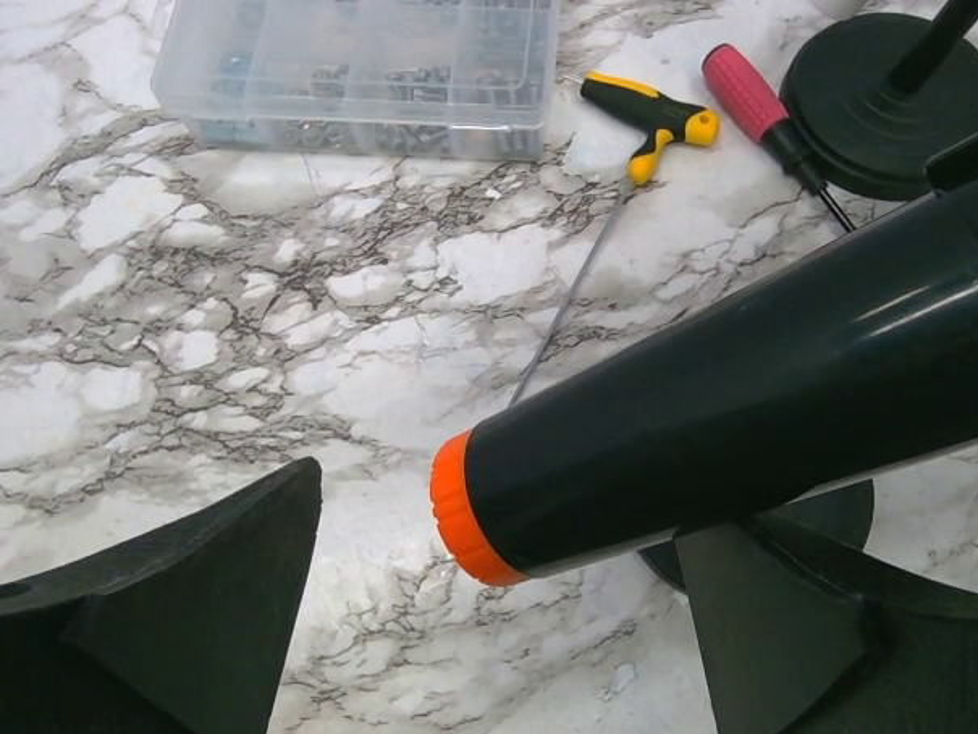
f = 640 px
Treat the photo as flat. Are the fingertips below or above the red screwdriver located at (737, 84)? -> In the photo, the fingertips are below the red screwdriver located at (737, 84).
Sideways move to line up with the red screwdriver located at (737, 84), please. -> Looks like 0.121 metres to the right.
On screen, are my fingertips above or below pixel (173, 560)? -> The fingertips appear above pixel (173, 560) in the image.
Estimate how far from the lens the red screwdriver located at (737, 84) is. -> 0.331 metres or so.
